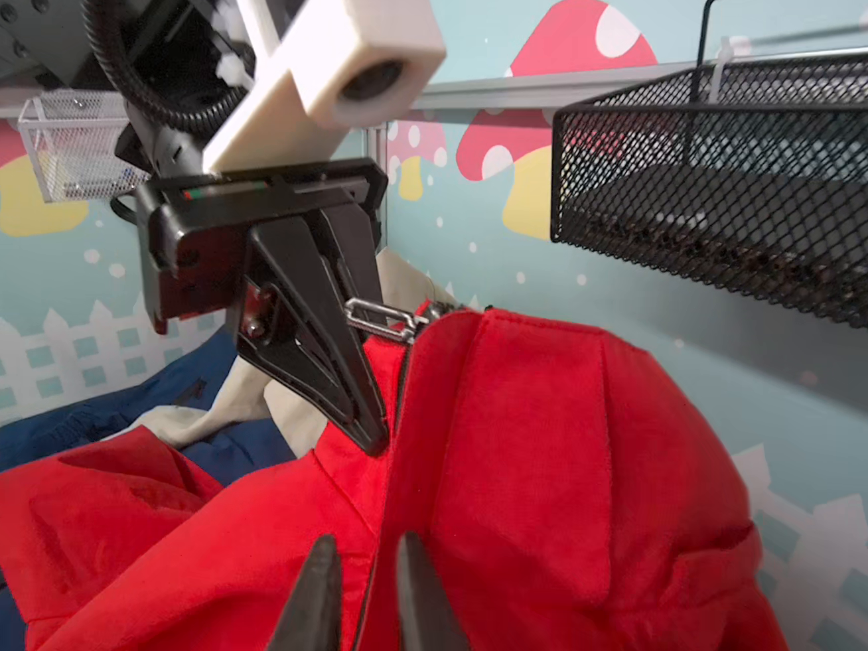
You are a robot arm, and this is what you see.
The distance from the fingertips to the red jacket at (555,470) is 2.0 inches.
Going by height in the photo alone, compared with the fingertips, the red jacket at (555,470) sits higher.
